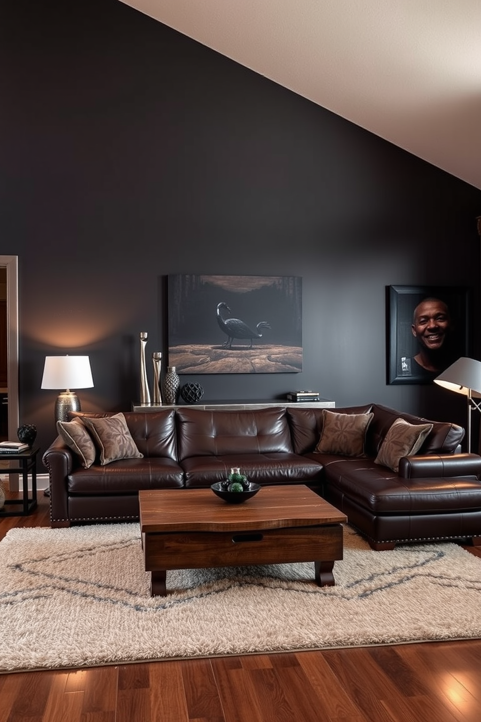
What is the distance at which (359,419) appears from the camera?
18.7 feet

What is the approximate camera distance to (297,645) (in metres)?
2.96

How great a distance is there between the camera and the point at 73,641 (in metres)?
2.97

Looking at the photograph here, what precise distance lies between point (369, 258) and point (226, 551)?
4302 millimetres

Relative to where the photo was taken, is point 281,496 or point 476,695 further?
point 281,496

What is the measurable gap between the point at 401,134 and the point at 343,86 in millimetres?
839

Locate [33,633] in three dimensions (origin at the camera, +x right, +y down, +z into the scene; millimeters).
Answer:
(-961, 1267, 3049)

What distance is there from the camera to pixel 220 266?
6.69 metres

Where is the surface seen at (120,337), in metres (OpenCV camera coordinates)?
(-1.19, -0.23, 6.48)

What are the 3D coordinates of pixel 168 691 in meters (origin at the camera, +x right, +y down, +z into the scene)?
(-0.29, 1.31, 2.60)

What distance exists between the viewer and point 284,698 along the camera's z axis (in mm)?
2561

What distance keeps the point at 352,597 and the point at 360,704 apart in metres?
0.99

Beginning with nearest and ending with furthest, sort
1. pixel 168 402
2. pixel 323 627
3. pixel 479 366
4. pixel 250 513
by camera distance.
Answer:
pixel 323 627, pixel 250 513, pixel 479 366, pixel 168 402

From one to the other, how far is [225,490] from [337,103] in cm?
450

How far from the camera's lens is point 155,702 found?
2521 mm

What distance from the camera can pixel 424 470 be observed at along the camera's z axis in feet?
14.9

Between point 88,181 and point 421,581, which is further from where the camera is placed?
point 88,181

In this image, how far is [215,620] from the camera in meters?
3.20

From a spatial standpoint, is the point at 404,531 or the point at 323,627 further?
the point at 404,531

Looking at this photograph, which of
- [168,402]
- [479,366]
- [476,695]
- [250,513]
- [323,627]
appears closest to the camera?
[476,695]

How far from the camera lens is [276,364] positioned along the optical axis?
6.75 m

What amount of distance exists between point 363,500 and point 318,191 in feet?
12.1

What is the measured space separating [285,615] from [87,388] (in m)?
3.72
